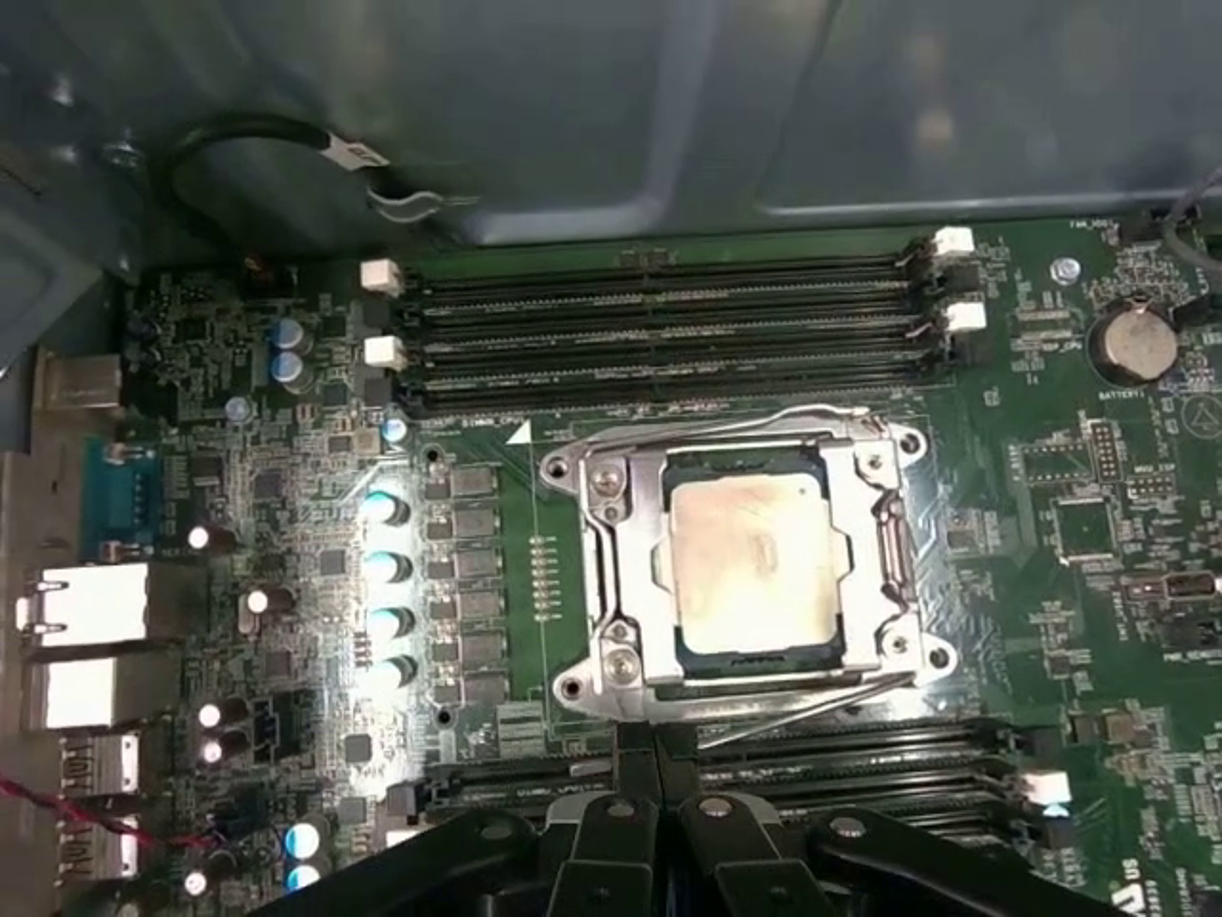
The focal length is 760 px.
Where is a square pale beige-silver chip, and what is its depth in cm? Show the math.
Pixel: (753, 545)
Opposite edges: (751, 477), (757, 650)
Size in the image = sqrt((757 - 751)**2 + (650 - 477)**2) = 173 px
Actual size ~ 4.3 cm
Distance from the camera = focal length * actual size / size in the image = 760 * 4.3 / 173 = 18.9 cm
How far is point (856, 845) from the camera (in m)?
0.105
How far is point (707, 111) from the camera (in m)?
0.160
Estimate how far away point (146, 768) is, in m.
0.173
